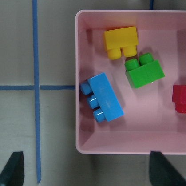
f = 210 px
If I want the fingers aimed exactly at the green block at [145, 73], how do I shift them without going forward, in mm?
right by 130, up by 44

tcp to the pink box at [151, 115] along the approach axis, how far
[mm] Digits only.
282

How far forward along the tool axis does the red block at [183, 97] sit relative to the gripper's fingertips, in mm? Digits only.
252

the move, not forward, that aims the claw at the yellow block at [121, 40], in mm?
right by 82, up by 107

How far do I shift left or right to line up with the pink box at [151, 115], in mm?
right by 156

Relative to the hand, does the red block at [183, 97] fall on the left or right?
right

